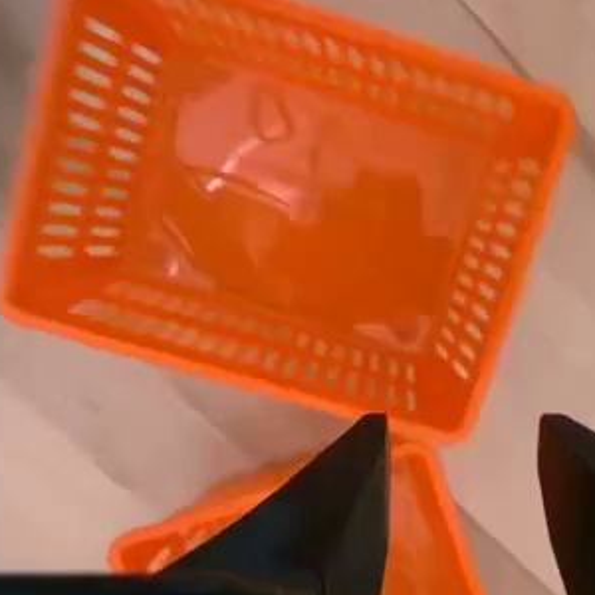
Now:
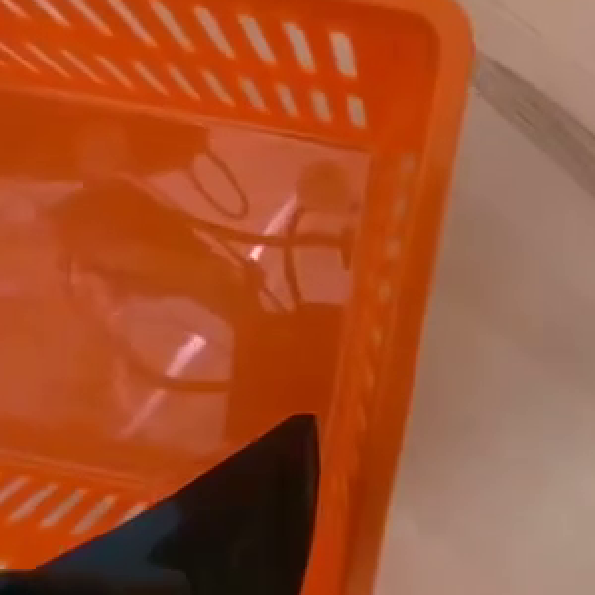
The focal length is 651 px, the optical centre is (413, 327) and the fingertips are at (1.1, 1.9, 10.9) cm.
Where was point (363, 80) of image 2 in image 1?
[513, 124]
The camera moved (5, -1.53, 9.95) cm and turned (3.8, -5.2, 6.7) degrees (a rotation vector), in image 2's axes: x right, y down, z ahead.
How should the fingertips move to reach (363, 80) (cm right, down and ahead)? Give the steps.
Same point in image 1: (513, 124)
Lens distortion: small
Corrected for the turn = (513, 124) rotated by (-3.8, 5.2, -6.7) degrees = (550, 154)
Shift in x = 550 - 363 = 187 px
Pixels from centre = 550 - 413 = 137 px
Depth = (focal length · move right - pixels from centre · move ahead) / shift = (651 · 5 - 137 · 9.95) / 187 = (3255 - 1363.15) / 187 = 1891.85 / 187 = 10.1 cm
Right of the camera = (x - centre x) · depth / focal length = (363 - 413) · 10.1 / 651 = -0.8 cm
Down from the camera = (y - centre y) · depth / focal length = (80 - 327) · 10.1 / 651 = -3.8 cm
Offset = (right, down, depth) - fingertips = (-0.8, -3.8, 10.1) - (1.1, 1.9, 10.9) = (-1.9, -5.7, -0.8) cm
Between the fingers? no
